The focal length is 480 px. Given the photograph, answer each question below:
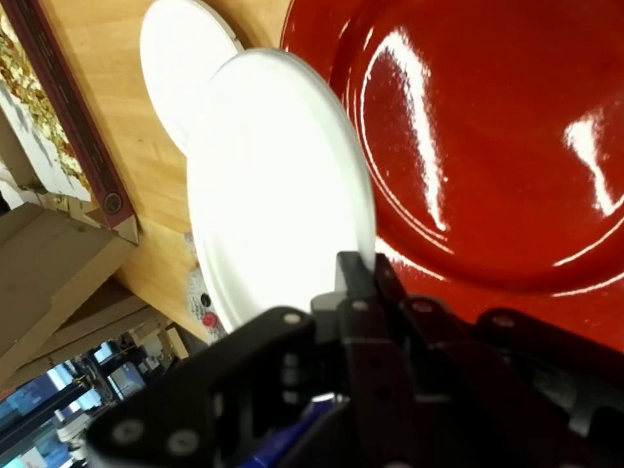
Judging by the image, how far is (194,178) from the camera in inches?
9.76

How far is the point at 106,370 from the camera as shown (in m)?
4.205

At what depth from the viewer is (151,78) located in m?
0.436

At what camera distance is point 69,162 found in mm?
704

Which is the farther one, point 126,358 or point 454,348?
point 126,358

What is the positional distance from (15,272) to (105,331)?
0.659ft

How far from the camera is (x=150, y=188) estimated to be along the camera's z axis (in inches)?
23.87

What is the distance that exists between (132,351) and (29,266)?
12.462 feet

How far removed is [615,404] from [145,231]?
0.669 meters

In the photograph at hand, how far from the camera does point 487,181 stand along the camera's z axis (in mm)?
272

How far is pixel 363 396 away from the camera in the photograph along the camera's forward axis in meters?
0.087

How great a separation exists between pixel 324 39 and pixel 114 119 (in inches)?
15.30

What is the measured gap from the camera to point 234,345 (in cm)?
10.7

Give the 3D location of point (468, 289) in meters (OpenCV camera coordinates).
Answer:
(0.096, 0.034, 0.301)

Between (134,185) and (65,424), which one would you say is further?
(65,424)

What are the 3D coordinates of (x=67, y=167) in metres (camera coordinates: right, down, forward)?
(-0.385, -0.105, 0.725)

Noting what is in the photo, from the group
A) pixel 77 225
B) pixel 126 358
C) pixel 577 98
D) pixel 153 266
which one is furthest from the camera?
pixel 126 358

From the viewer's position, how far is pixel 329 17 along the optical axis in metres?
0.272

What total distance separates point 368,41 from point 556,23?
0.098 metres

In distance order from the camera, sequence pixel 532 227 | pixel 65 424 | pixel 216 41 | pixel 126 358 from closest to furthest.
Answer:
pixel 532 227, pixel 216 41, pixel 126 358, pixel 65 424

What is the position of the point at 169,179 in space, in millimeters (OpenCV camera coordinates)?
(-168, -65, 555)

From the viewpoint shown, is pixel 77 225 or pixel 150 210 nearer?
pixel 150 210

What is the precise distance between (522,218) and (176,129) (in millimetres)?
320
